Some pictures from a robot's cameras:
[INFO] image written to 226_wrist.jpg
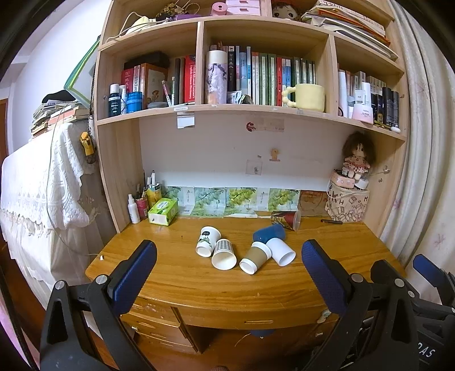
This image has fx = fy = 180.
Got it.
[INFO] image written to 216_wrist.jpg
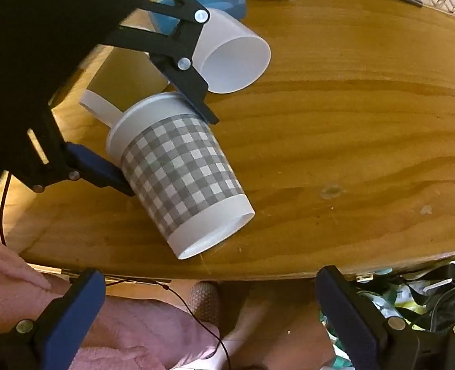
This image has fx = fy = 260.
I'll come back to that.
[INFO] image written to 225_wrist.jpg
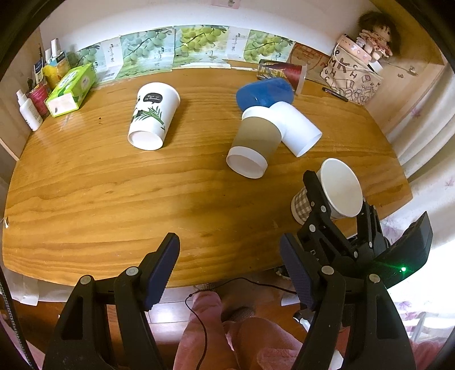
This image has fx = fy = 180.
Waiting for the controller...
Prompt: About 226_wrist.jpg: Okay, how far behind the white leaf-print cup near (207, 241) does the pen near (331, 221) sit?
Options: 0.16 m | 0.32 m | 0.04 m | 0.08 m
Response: 0.16 m

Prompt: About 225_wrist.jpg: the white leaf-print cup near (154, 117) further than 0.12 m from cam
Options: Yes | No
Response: Yes

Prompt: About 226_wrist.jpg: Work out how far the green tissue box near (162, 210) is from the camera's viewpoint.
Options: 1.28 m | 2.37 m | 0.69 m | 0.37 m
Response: 0.69 m

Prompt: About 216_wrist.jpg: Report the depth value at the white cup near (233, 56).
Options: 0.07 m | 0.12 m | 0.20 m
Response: 0.20 m

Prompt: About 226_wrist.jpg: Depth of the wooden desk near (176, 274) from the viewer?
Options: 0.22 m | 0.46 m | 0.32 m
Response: 0.46 m

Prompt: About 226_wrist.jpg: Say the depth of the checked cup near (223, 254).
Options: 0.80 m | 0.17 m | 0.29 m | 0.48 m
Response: 0.48 m

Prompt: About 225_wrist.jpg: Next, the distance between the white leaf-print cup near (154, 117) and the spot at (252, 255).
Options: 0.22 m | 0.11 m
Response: 0.22 m

